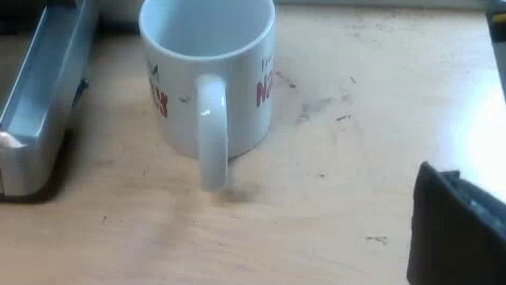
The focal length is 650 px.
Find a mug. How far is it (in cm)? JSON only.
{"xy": [208, 65], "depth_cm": 36.3}
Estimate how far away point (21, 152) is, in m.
0.38
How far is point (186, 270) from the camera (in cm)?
37.8
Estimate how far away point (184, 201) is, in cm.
41.0
